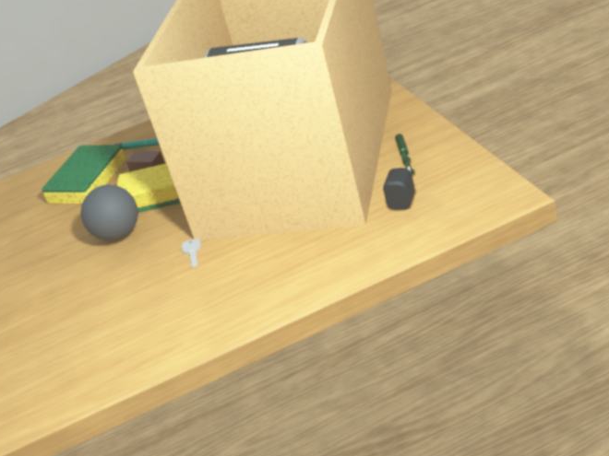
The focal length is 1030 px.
what is distance of the plug at pixel x=399, y=189 to the camera
Give it in metres. 1.114 meters
Which one is less deep in the scene, the surface at x=447, y=348 or the ball at pixel x=109, y=212? the ball at pixel x=109, y=212
From this vantage point, how far off is the key at pixel x=192, y=250? Give it in metres. 1.160 meters
Please tell me the depth of the surface at x=607, y=332 as seen from the camera. Give it in metres. 2.238 meters
How far into the scene is the surface at x=243, y=34, counting from the camera? Give it in metres. 1.340 meters
Checking: how far is the surface at x=470, y=201 from my camera right now? Give it in metres. 1.117 meters
The surface at x=55, y=168 and the surface at x=345, y=12: which is further from the camera? the surface at x=55, y=168
In the actual world, the ball at pixel x=109, y=212 is how far from the plug at pixel x=399, y=189? Give it in metres. 0.331 meters
